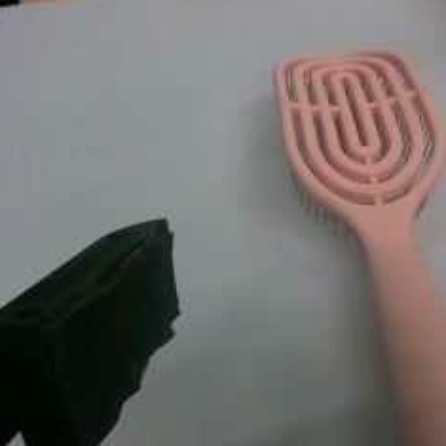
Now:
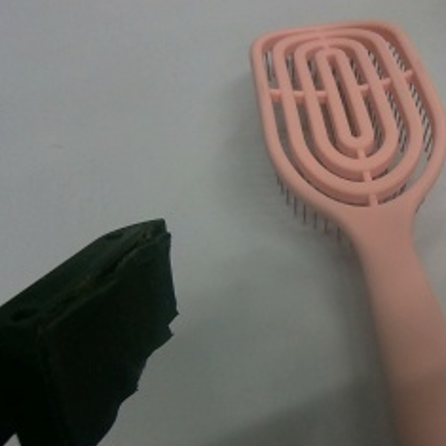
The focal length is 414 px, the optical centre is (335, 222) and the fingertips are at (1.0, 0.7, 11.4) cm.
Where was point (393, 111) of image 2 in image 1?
[399, 126]
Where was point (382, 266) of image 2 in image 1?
[385, 256]
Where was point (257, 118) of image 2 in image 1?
[277, 130]
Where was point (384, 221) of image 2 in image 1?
[388, 218]
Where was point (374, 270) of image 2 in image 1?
[378, 260]
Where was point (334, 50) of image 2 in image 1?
[347, 73]
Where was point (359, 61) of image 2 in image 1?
[369, 83]
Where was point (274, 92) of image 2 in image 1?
[294, 106]
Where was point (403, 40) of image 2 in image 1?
[408, 66]
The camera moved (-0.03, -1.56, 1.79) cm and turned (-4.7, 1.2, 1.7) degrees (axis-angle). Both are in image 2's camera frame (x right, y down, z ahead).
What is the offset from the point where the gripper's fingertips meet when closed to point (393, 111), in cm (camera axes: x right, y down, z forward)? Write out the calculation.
Same point in image 1: (399, 126)
Lens distortion: small
Corrected for the turn = (399, 126) rotated by (4.7, -1.2, -1.7) degrees = (388, 88)
Disparity in y = 88 - 111 = -23 px
Pixels from centre = 88 - 222 = -134 px
Depth = (focal length * move down - pixels from centre * move ahead) / disparity = (414 * (-1.56) - (-134) * 1.79) / (-23) = (-645.84 - (-239.86)) / (-23) = -405.98 / (-23) = 17.7 cm
Right of the camera = (x - centre x) * depth / focal length = (393 - 335) * 17.7 / 414 = 2.5 cm
Down from the camera = (y - centre y) * depth / focal length = (111 - 222) * 17.7 / 414 = -4.7 cm
Offset = (right, down, depth) - fingertips = (2.5, -4.7, 17.7) - (1.0, 0.7, 11.4) = (1.5, -5.4, 6.3) cm
If I closed now, would that point be between the fingertips? no
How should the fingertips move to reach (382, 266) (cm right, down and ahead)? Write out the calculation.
Same point in image 1: (385, 256)
Lens distortion: small
Corrected for the turn = (385, 256) rotated by (4.7, -1.2, -1.7) degrees = (377, 221)
Disparity in y = 221 - 266 = -45 px
Pixels from centre = 221 - 222 = -1 px
Depth = (focal length * move down - pixels from centre * move ahead) / disparity = (414 * (-1.56) - (-1) * 1.79) / (-45) = (-645.84 - (-1.79)) / (-45) = -644.05 / (-45) = 14.3 cm
Right of the camera = (x - centre x) * depth / focal length = (382 - 335) * 14.3 / 414 = 1.6 cm
Down from the camera = (y - centre y) * depth / focal length = (266 - 222) * 14.3 / 414 = 1.5 cm
Offset = (right, down, depth) - fingertips = (1.6, 1.5, 14.3) - (1.0, 0.7, 11.4) = (0.6, 0.8, 2.9) cm
If I closed now, would that point be between the fingertips? no
